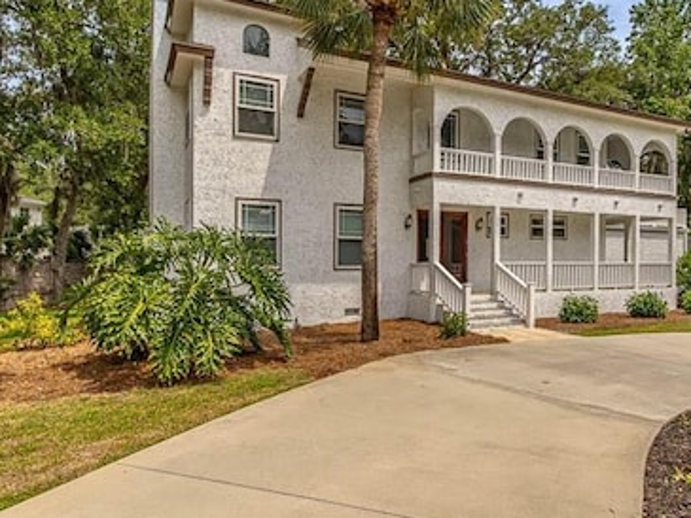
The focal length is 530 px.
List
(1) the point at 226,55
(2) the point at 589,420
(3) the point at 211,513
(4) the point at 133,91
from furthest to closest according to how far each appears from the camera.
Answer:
(4) the point at 133,91 > (1) the point at 226,55 > (2) the point at 589,420 > (3) the point at 211,513

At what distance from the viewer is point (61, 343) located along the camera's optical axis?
10.7 meters

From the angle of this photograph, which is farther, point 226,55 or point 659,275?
point 659,275

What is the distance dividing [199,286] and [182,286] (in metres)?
0.33

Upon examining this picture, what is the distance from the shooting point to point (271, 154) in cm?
1317

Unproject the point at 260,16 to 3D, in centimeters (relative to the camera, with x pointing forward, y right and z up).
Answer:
(1272, -189, 571)

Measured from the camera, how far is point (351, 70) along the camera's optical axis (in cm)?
1324

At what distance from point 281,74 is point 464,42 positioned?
4.72 metres

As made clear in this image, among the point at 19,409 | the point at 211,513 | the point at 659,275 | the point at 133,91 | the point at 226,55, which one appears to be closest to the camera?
the point at 211,513

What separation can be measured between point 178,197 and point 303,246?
140 inches

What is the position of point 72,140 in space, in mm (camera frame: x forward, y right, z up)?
(18462, -8559, 3828)

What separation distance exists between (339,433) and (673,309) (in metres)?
15.0

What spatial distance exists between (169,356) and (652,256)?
19.2 meters

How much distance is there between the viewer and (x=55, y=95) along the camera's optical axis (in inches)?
752

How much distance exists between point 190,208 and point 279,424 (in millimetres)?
8476

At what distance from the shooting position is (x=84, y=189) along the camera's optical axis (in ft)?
75.1

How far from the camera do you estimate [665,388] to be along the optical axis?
682cm

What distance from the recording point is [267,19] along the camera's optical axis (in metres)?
12.8

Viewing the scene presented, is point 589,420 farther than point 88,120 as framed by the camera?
No

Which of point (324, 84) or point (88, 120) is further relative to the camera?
point (88, 120)

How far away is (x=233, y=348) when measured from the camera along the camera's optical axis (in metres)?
8.26

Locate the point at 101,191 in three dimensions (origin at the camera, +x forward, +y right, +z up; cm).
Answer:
(2393, -999, 285)

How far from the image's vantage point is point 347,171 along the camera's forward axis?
13850mm
